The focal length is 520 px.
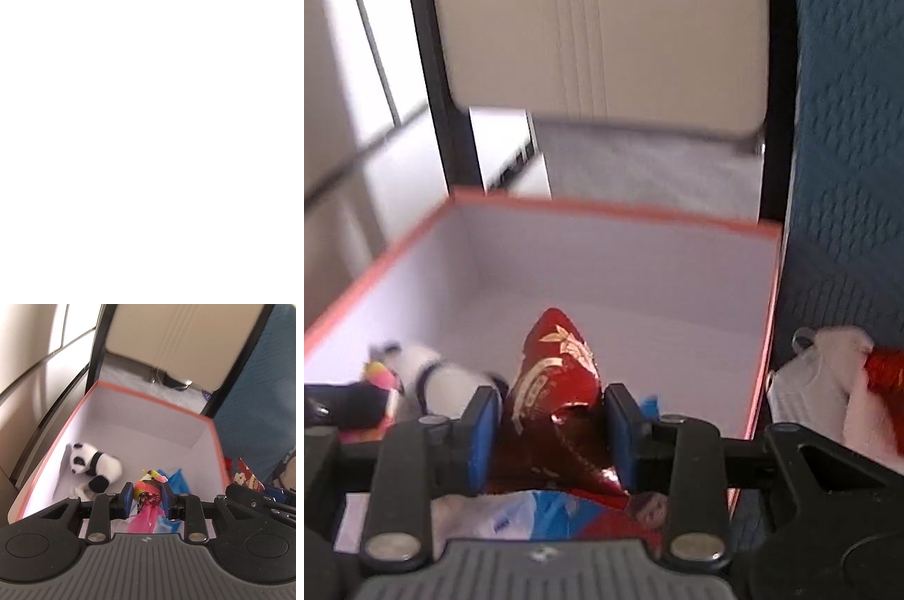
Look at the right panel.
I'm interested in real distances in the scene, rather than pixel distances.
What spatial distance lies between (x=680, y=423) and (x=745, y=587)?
0.048m

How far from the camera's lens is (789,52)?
314 millimetres

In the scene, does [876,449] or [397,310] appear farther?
[397,310]

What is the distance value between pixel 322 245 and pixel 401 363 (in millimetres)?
248

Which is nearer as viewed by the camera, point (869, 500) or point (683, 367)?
point (869, 500)

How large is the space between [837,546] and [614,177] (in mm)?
1507

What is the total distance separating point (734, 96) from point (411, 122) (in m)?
0.471

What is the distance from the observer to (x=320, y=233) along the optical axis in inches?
21.05

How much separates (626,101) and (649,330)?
0.671ft

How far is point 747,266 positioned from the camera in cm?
41.2

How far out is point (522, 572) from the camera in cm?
5.4

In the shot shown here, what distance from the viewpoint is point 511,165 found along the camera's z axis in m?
0.948

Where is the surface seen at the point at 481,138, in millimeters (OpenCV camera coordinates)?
(-203, -273, 831)

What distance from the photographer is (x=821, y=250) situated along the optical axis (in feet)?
1.245

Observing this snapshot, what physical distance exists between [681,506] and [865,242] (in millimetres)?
354

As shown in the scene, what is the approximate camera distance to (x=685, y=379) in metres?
0.435

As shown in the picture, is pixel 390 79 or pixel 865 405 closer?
pixel 865 405

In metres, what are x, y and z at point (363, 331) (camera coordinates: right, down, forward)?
(-0.197, 0.027, 0.397)

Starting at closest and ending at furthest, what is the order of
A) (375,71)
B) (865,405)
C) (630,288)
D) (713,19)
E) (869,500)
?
(869,500), (713,19), (865,405), (630,288), (375,71)

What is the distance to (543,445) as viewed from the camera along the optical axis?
129 millimetres

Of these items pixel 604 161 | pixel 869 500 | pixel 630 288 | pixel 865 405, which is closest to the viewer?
pixel 869 500

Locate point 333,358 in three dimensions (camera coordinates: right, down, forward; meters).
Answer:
(-0.210, 0.048, 0.368)

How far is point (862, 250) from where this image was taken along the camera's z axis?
0.365 metres
